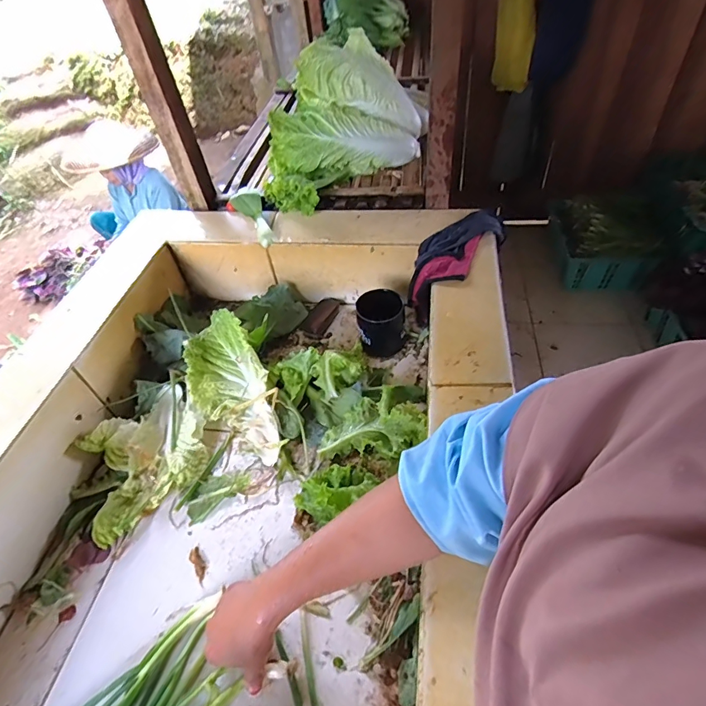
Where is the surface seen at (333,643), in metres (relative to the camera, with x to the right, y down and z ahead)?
(-0.022, 0.320, 0.473)

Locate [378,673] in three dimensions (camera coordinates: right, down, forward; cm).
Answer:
(2.7, 33.6, 44.9)

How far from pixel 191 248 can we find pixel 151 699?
653mm

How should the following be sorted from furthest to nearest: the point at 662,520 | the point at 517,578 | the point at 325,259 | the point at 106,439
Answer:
the point at 325,259, the point at 106,439, the point at 517,578, the point at 662,520

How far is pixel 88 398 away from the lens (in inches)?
24.93

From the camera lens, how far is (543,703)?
0.211 m

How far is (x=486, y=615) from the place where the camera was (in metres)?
0.266

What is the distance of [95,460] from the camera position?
2.112 feet

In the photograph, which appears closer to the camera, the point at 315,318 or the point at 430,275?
the point at 430,275

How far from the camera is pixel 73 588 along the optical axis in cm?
53.8

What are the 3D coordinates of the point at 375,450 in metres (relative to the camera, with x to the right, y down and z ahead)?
(0.032, 0.141, 0.619)

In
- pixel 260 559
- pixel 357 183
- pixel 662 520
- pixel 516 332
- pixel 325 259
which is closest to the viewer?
pixel 662 520

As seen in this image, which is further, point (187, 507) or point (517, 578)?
point (187, 507)

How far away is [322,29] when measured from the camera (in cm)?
142.2

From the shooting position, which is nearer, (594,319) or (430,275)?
(430,275)

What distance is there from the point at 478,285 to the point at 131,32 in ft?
2.030

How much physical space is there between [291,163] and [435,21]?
32.5cm

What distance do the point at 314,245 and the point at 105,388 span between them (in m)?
0.408

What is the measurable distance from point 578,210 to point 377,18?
105.1 cm

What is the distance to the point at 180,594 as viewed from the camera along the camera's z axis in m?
0.520

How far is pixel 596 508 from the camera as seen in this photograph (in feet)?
0.680

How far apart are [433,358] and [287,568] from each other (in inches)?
11.68

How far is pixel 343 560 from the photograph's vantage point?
384 millimetres
